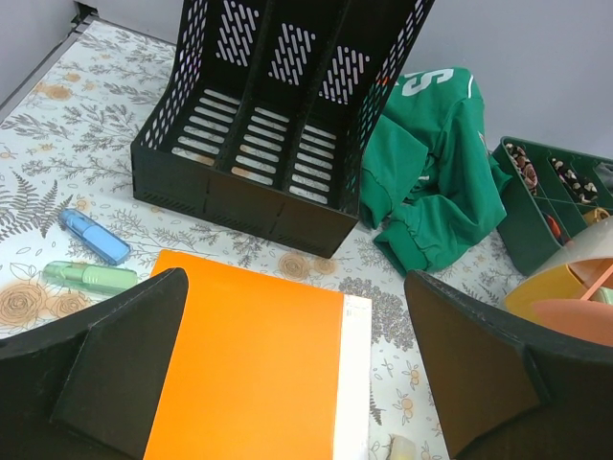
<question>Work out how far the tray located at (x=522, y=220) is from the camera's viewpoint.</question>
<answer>Roughly 56.7 cm</answer>
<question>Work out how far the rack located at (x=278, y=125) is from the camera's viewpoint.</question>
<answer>Roughly 59.2 cm</answer>
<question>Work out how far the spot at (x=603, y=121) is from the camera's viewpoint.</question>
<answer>Roughly 70.6 cm</answer>
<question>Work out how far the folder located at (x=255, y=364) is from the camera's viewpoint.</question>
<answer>Roughly 37.3 cm</answer>
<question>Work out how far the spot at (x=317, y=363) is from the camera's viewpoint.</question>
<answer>Roughly 39.1 cm</answer>
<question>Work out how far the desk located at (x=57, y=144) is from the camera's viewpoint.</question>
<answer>Roughly 45.3 cm</answer>
